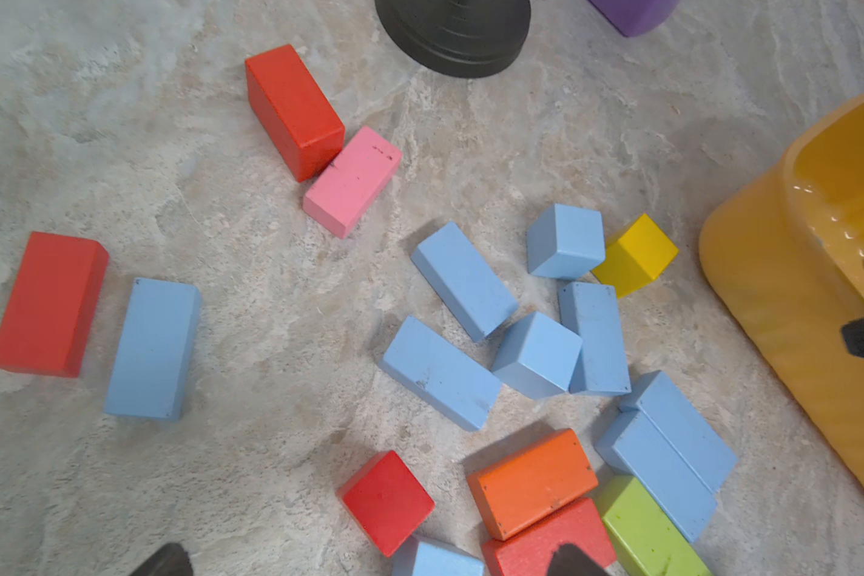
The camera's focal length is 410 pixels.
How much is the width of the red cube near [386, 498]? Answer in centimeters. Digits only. 2.8
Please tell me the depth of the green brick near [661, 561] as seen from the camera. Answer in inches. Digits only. 7.7
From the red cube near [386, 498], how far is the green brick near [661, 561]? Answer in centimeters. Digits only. 14.2
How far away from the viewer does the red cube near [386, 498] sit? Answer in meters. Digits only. 0.166
